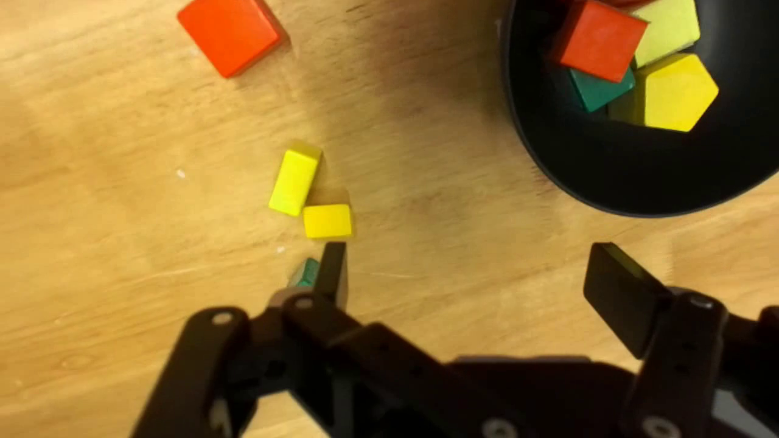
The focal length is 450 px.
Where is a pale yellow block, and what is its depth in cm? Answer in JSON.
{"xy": [672, 34], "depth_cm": 22.6}
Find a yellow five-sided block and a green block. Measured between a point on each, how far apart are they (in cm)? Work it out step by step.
Yellow five-sided block: pixel (669, 99), depth ~ 22.8 cm
Green block: pixel (599, 92), depth ~ 22.8 cm
Offset across the image ~ 3.6 cm
Depth offset = 22.8 - 22.8 = 0.0 cm
Distance = sqrt(offset across the image**2 + depth offset**2) = sqrt(3.6**2 + 0.0**2) = 3.6 cm
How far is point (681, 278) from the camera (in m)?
0.32
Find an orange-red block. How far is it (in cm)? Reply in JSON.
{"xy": [234, 32], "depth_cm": 22.0}
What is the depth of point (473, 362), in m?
0.10
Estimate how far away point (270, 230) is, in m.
0.29
